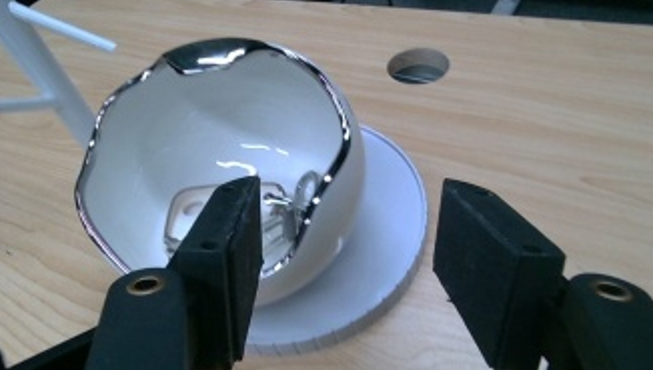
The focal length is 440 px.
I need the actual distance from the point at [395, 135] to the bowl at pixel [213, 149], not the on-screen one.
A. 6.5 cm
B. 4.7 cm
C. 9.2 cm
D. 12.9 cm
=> D
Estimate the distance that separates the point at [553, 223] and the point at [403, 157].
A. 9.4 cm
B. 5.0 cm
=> A
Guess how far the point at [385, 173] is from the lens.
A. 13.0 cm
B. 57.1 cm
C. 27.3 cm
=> C
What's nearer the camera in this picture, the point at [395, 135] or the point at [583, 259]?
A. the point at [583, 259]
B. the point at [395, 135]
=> A
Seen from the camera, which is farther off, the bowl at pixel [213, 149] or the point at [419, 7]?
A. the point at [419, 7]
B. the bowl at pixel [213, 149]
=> A
